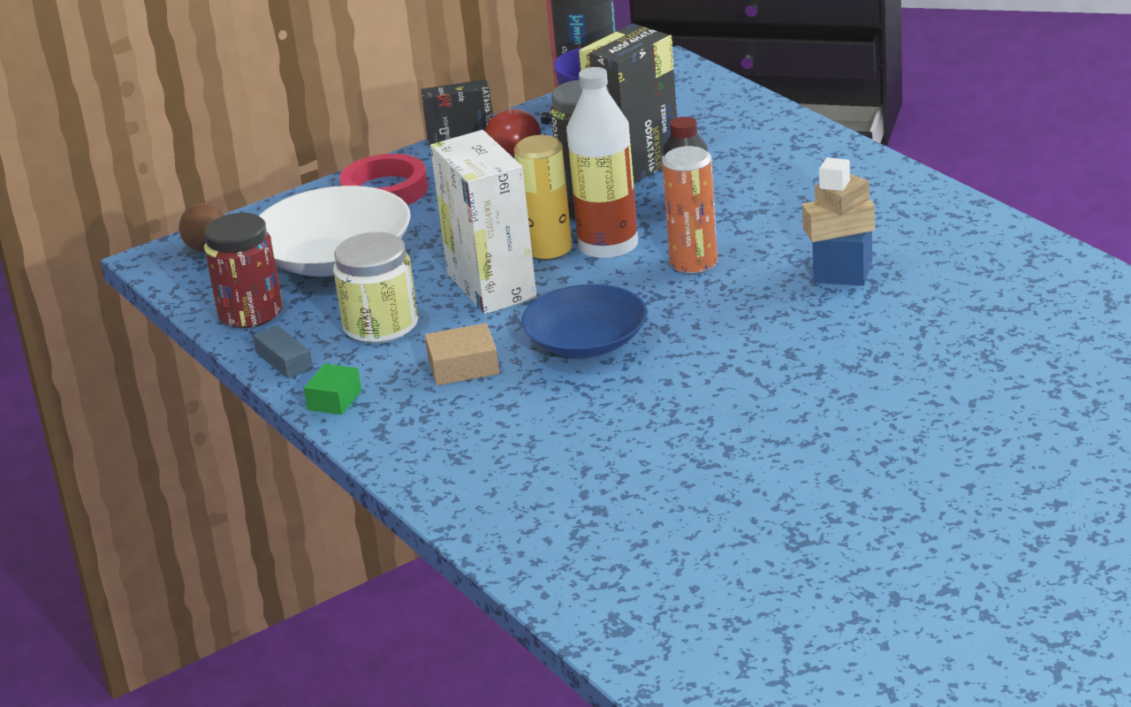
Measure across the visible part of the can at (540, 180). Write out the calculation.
Physical size: about 14.2 cm
Edge pixels: (536, 135), (549, 260)
Size in the image = sqrt((549 - 536)^2 + (260 - 135)^2) = 126 px
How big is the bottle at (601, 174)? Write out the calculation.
Physical size: about 21.7 cm
Edge pixels: (592, 67), (609, 256)
Size in the image = sqrt((609 - 592)^2 + (256 - 67)^2) = 190 px
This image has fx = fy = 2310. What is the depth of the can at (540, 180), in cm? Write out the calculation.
Depth = focal length * physical size / size in the image = 2310 * 14.2 / 126 = 260.3 cm
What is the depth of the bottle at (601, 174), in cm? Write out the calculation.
Depth = focal length * physical size / size in the image = 2310 * 21.7 / 190 = 263.8 cm
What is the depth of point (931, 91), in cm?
486.1
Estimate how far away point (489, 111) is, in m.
2.840
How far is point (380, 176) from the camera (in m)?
2.795
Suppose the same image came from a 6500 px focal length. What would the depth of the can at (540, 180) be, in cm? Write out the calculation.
Depth = focal length * physical size / size in the image = 6500 * 14.2 / 126 = 732.5 cm
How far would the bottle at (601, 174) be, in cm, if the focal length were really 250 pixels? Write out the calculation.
Depth = focal length * physical size / size in the image = 250 * 21.7 / 190 = 28.6 cm
